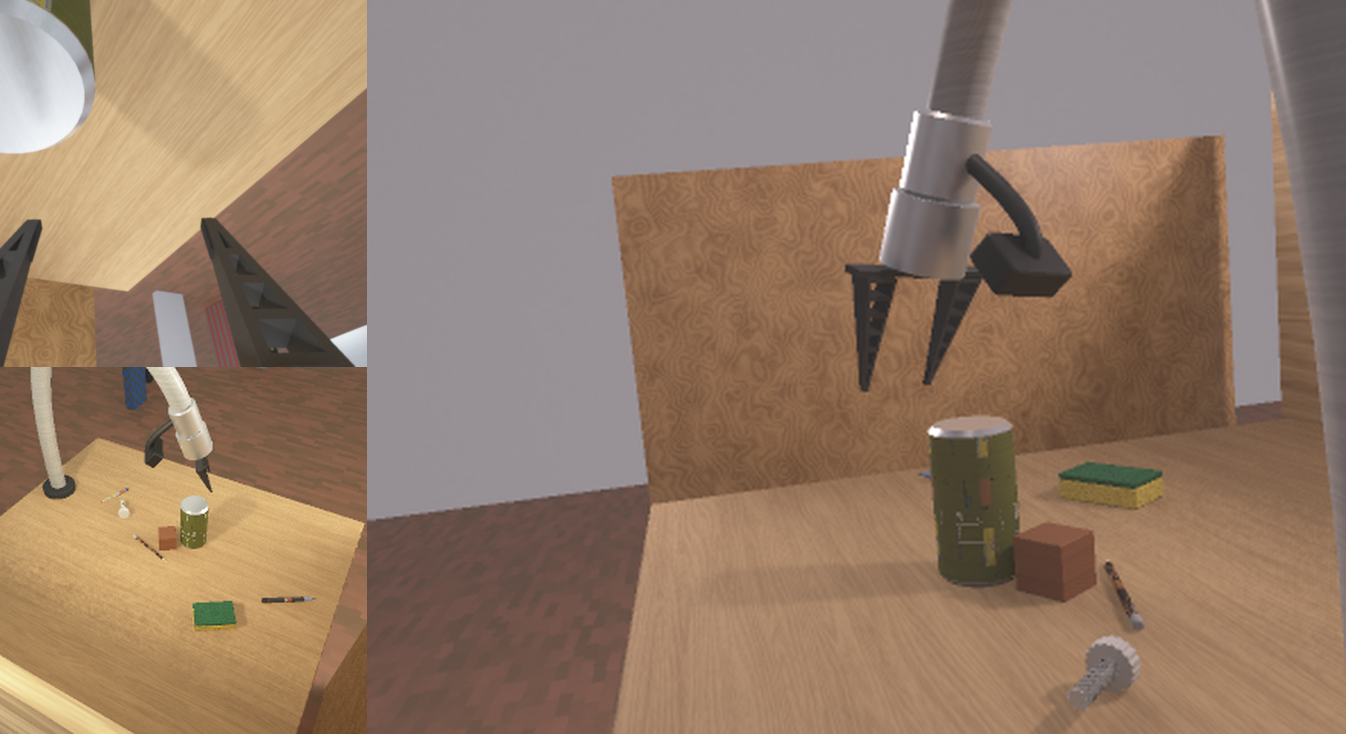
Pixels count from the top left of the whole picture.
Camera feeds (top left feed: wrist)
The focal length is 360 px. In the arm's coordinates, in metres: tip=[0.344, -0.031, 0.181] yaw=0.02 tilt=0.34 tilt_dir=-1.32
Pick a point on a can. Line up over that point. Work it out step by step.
Can: pixel (0, 70)
Going straight down, the gripper lands at: (101, 26)
Gap right in the picture ≈ -0.038 m
Gap up in the picture ≈ 0.047 m (measured parallel to the ground, though from here the point appears below the landing spot)
Picture right, in the arm's axes = (cos(yaw), sin(yaw)) = (cos(0.02), sin(0.02)) = (1.000, 0.020)
Picture up, in the arm's axes = (-sin(yaw), cos(yaw)) = (-0.020, 1.000)
Move = gap right · picture right + gap up · picture up = -0.038 · (1.000, 0.020) + 0.047 · (-0.020, 1.000) = (-0.039, 0.046) m
Goal = tip + move = (0.344, -0.031) + (-0.039, 0.046) = (0.305, 0.015) m
Distance to move = √((-0.039)² + 0.046²) = 0.060 m
Lined up to begin with (within 0.02 m)? 0.060 ≥ 0.02, so no
